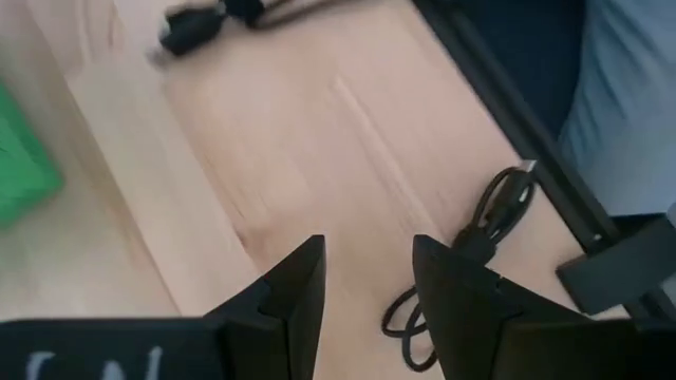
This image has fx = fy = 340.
Find the gripper displacement, left-right and up-down in the camera view, that aligns it with the green basket at 32,181.
[1] left by 0.157 m, up by 0.006 m [2] right by 0.157 m, up by 0.006 m
Answer:
1
how far till the fingertips are even with the green basket at 32,181
[1] 0.098 m [2] 0.018 m [3] 0.031 m [4] 0.055 m
Answer:
4
